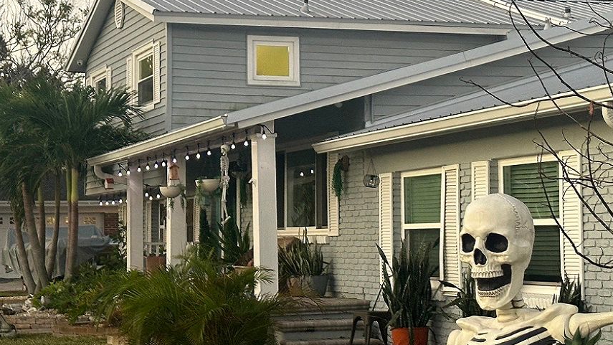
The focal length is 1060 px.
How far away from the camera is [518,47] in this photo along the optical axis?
49.4ft

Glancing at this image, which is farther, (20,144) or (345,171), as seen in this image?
(20,144)

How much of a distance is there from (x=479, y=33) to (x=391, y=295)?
315 inches

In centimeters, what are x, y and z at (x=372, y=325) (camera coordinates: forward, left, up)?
(1258, -78, -180)

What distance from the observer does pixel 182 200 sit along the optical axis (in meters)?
17.2

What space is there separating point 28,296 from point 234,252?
588 centimetres

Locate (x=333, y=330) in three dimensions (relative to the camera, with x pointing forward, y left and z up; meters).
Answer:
(12.85, -0.32, -1.91)

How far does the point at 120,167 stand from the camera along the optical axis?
679 inches

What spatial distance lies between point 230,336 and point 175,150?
241 inches

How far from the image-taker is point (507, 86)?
13.9m

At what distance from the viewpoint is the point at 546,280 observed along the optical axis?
1050 centimetres

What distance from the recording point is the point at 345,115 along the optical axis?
1461cm

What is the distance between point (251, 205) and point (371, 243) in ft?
13.3

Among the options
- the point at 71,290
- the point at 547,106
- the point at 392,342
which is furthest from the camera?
the point at 71,290

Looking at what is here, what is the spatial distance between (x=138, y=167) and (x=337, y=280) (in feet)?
14.7

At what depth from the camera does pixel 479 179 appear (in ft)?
37.2

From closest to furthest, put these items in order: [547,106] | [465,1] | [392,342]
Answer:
[547,106] < [392,342] < [465,1]

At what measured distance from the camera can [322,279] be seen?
1435cm

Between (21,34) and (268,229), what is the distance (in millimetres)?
21214

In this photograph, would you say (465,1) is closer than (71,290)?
No

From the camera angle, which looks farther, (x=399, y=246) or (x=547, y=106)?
(x=399, y=246)

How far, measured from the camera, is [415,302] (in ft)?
38.5

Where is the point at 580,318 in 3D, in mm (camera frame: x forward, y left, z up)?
(7747, -1969, -1054)
